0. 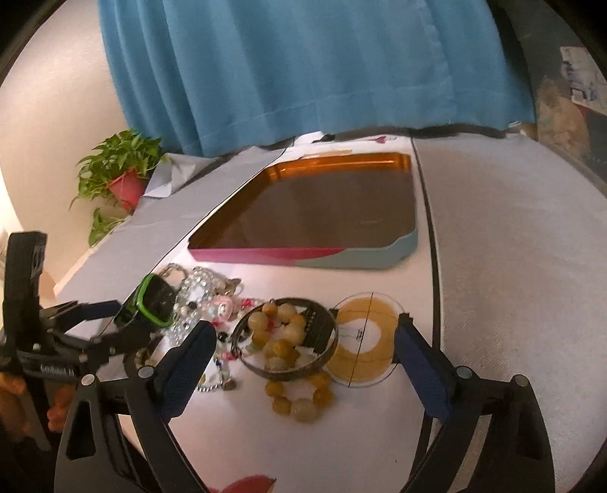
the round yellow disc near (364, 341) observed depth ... 124 mm
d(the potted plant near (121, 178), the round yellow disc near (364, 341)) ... 805 mm
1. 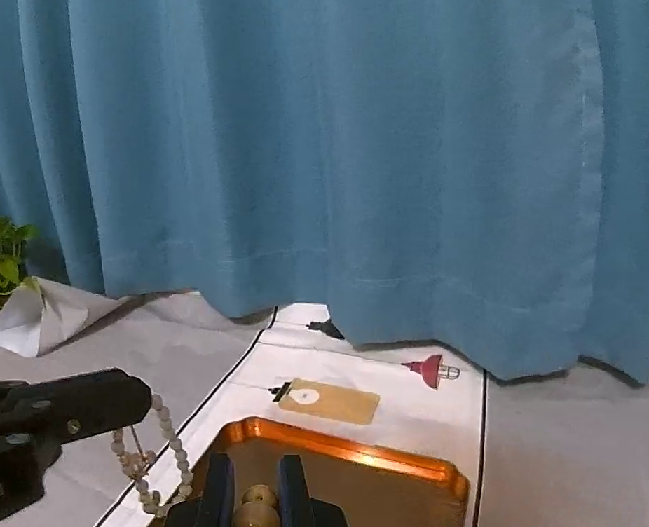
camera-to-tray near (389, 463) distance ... 378 mm
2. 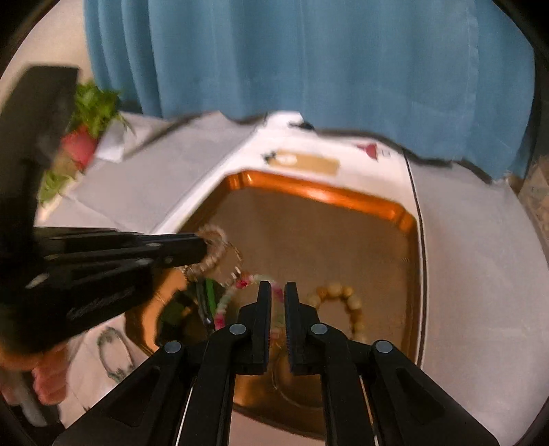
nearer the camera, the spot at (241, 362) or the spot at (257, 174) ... the spot at (241, 362)
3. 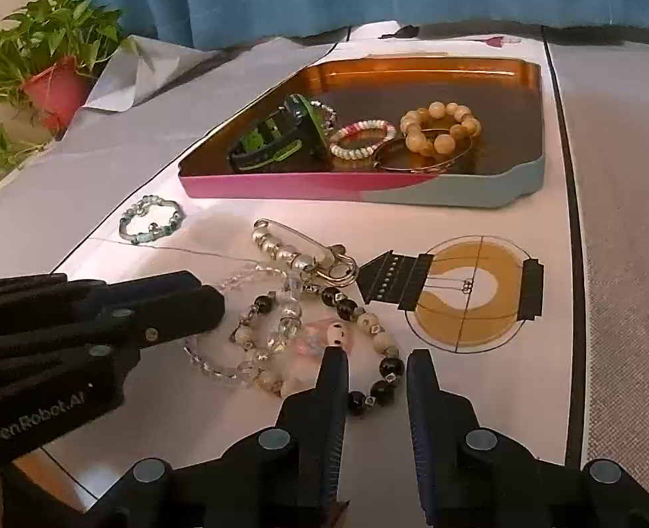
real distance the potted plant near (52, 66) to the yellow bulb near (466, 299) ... 802 mm
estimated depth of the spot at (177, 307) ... 152 mm
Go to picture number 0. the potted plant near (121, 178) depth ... 546 mm
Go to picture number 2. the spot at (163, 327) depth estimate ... 141 mm
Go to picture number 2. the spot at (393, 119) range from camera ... 291 mm
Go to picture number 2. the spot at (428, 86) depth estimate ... 203 mm
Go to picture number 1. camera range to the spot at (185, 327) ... 650 mm
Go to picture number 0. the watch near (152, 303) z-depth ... 164 mm
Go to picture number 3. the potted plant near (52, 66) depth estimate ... 576 mm
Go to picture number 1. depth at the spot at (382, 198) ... 484 mm
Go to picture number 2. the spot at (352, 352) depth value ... 66 mm
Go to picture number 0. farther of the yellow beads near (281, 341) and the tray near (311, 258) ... the tray
